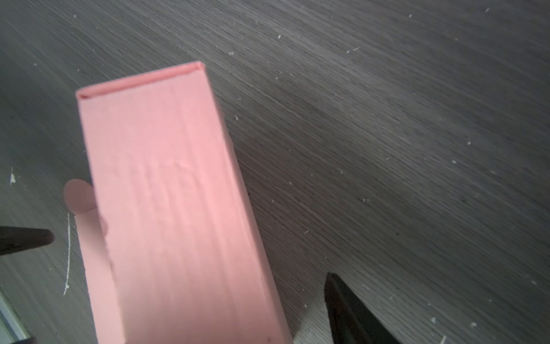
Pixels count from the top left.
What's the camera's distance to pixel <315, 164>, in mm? 147 mm
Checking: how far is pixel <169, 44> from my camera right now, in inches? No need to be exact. 7 in
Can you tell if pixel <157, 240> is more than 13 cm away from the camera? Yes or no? no
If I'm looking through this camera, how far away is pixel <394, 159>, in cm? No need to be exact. 13 cm
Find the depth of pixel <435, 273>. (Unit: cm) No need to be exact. 13 cm
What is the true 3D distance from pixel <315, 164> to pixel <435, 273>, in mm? 102 mm
